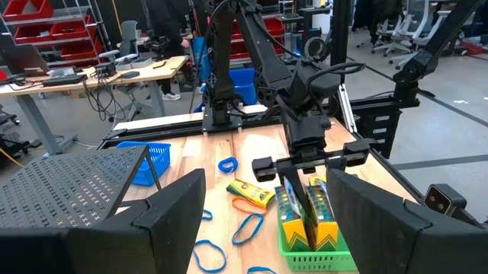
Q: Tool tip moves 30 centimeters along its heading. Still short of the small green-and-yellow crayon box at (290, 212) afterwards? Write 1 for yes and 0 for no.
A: 0
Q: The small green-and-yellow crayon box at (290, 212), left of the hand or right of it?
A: Right, no doubt.
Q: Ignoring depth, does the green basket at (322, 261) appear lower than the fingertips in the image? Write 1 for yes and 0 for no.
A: 1.
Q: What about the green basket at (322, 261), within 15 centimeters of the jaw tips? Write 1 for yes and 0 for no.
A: 0
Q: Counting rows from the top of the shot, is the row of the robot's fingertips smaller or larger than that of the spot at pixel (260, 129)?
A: The row number is larger for the robot's fingertips.
